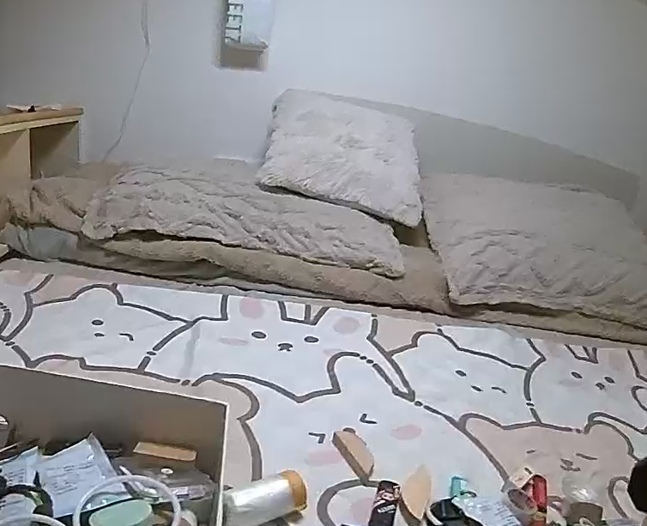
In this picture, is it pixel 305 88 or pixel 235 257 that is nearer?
pixel 235 257

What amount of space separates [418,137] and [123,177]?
818 millimetres

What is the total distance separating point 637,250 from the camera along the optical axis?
1.254 metres

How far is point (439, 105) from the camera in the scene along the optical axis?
145.6 cm

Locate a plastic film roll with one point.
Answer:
[264, 498]

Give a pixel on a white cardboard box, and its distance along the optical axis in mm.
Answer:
(84,389), 435 mm

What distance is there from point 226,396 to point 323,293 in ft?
1.418

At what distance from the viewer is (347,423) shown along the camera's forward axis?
66.0 centimetres

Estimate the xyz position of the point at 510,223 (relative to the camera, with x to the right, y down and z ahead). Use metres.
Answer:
(0.456, -0.110, 1.227)

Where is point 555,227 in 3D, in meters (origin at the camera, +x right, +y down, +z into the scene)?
(0.590, -0.112, 1.248)

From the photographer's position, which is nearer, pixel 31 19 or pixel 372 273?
pixel 372 273

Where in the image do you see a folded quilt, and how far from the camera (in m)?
[290, 218], 1.128 m

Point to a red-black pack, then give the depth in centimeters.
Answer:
[386,505], 50.1 centimeters

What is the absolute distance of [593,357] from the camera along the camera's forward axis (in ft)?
3.315

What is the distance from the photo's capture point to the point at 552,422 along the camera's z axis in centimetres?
75.0

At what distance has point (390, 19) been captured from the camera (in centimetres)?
137.3

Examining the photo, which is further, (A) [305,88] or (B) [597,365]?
(A) [305,88]

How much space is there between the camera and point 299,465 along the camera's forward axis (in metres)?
0.562

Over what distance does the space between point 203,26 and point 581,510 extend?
137.9cm

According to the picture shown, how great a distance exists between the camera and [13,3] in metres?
1.243

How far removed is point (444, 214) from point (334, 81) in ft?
1.547
